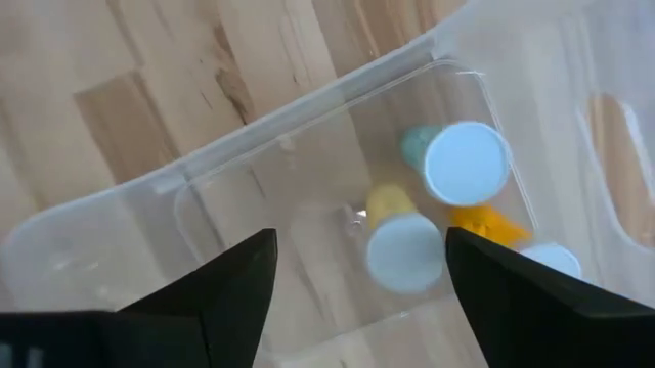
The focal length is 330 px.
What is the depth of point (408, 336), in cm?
18.9
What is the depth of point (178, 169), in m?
0.17
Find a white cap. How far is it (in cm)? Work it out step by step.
Location: (405, 241)
Edges: (405, 214), (405, 292)
Span in the image = 292 - 214 = 78 px
Physical span ≈ 2.7 cm
Distance = focal length × physical span / span in the image = 330 × 2.7 / 78 = 11.4 cm
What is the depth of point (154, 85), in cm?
16.7
